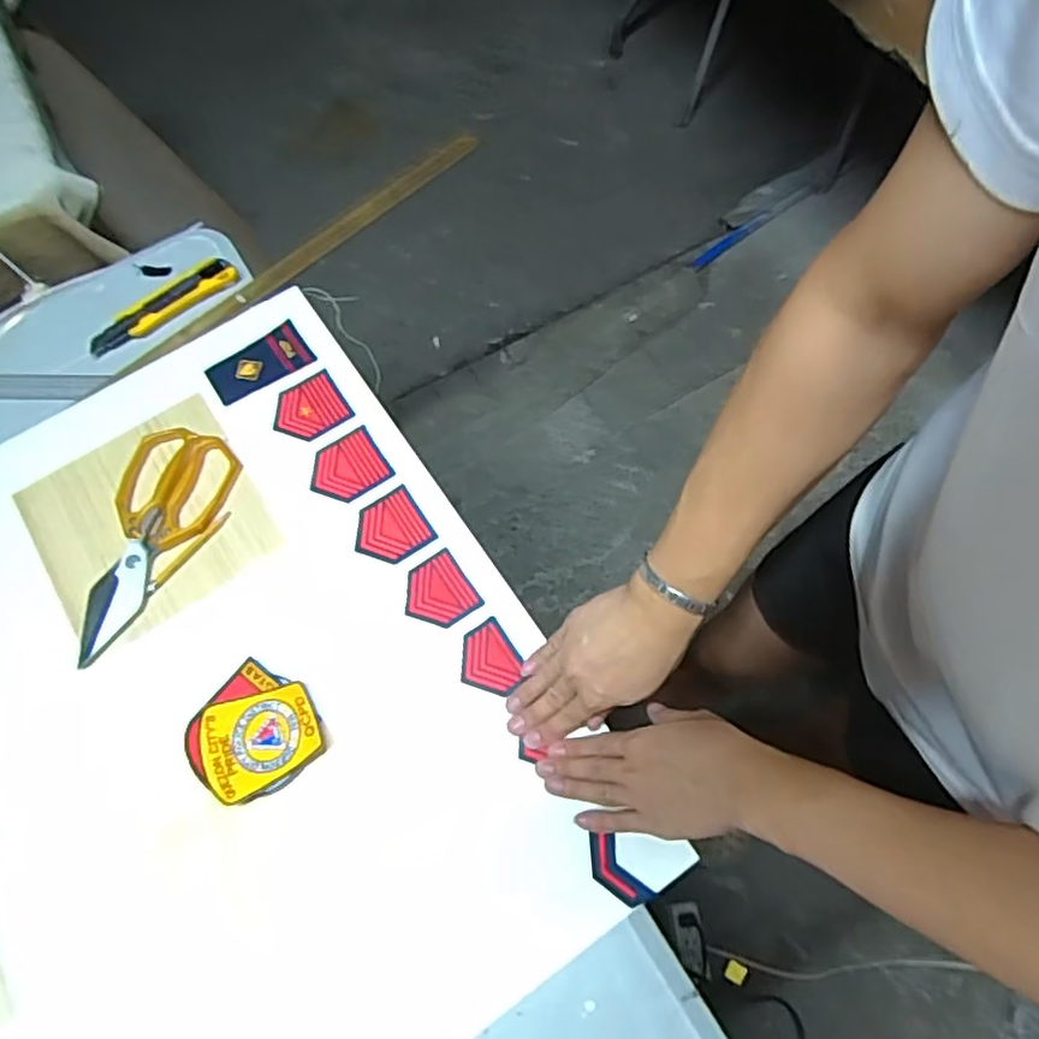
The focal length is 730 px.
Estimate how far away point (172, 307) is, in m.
0.756
